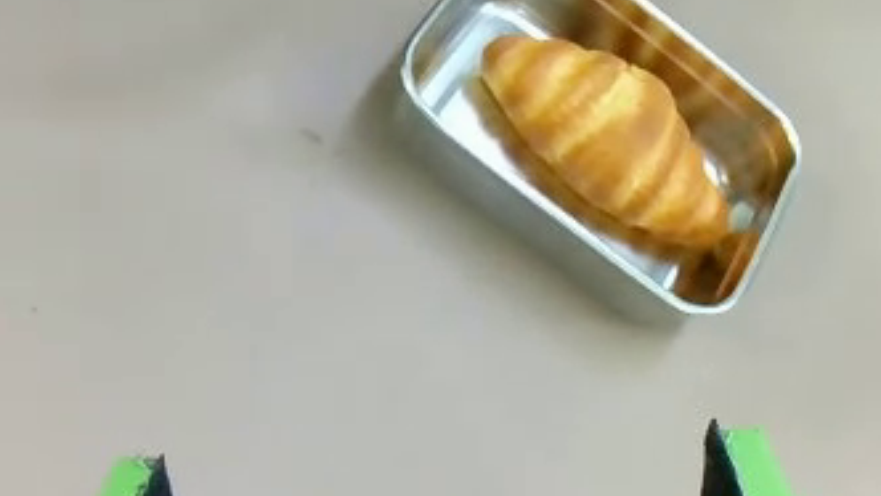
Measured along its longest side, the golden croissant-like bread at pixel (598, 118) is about 124 mm.
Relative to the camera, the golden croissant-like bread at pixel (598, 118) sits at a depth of 438 mm.
